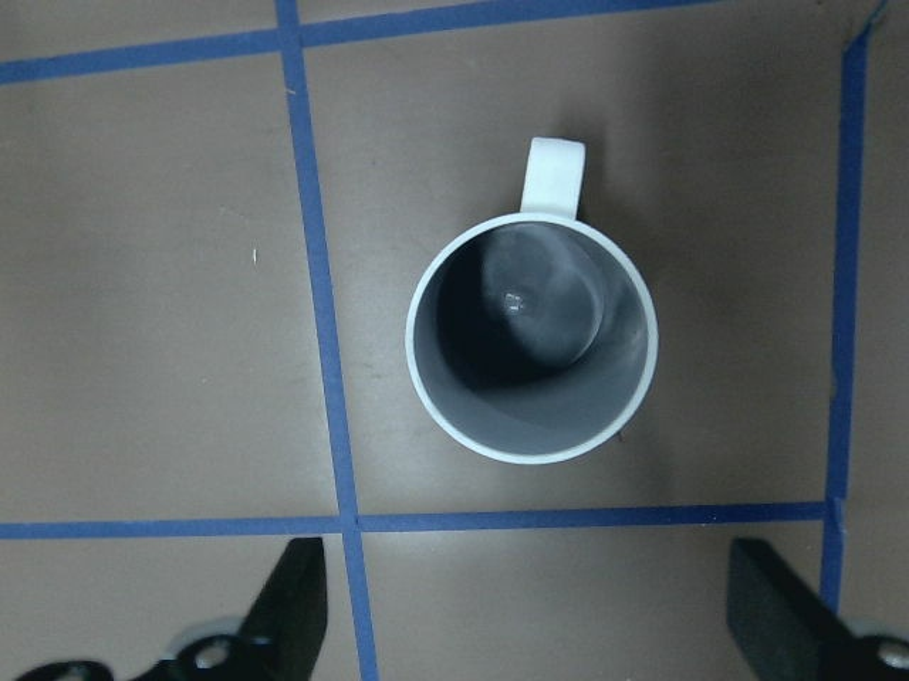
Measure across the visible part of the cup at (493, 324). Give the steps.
Actual span ≈ 8.0 cm
Edge pixels: (408, 363), (631, 263)
Span in pixels = √((631 − 408)² + (363 − 263)²) = 244 px
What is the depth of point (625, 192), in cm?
29.6
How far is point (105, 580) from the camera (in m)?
0.364
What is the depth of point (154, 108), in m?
0.305
